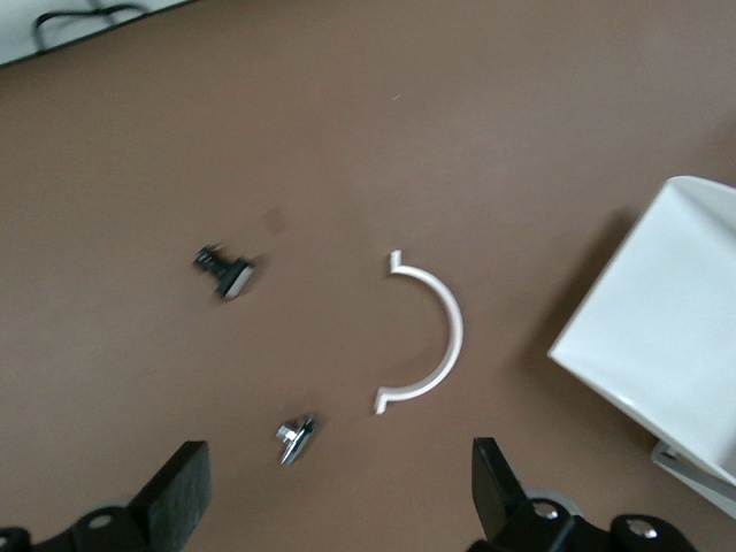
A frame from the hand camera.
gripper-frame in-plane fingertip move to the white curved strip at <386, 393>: right: 1.1 inches, down: 4.2 inches
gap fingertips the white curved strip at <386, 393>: 15.0 inches
